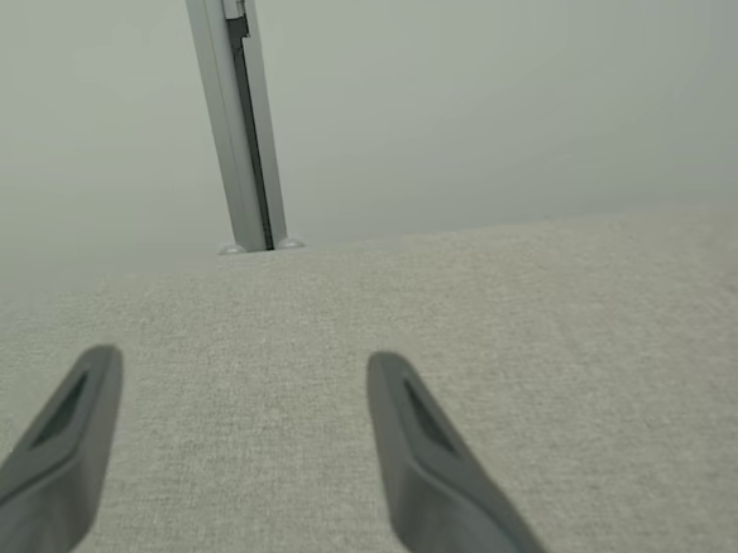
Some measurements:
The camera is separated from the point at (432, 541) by 8 cm.
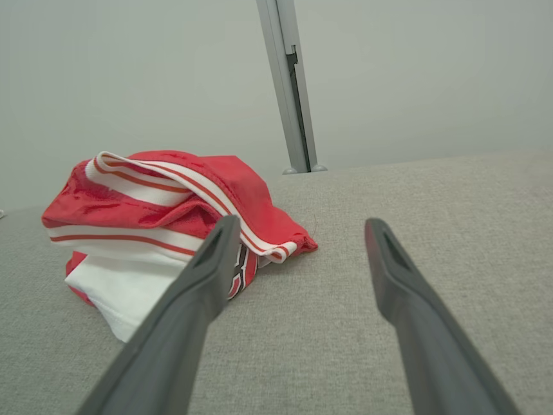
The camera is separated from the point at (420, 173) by 37 cm.
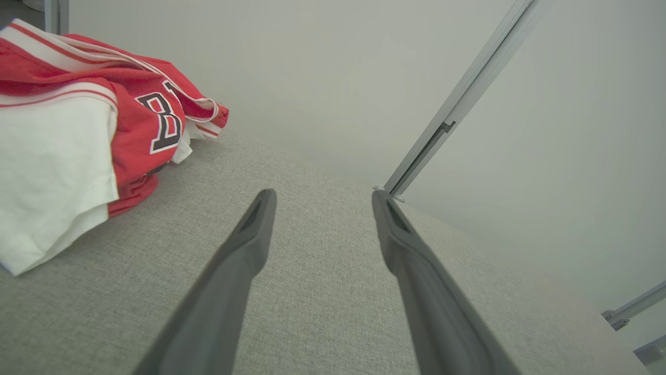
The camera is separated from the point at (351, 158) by 75 cm.
